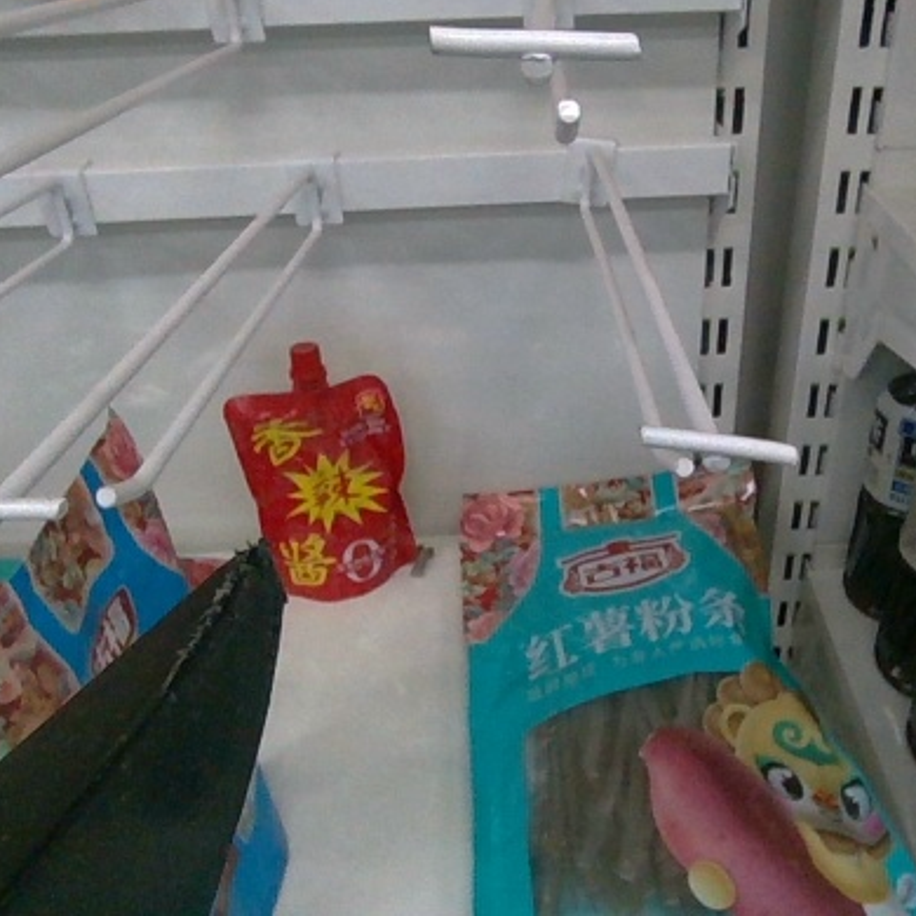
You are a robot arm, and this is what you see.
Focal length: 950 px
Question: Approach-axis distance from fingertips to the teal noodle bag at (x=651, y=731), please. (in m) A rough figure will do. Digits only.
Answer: 0.23

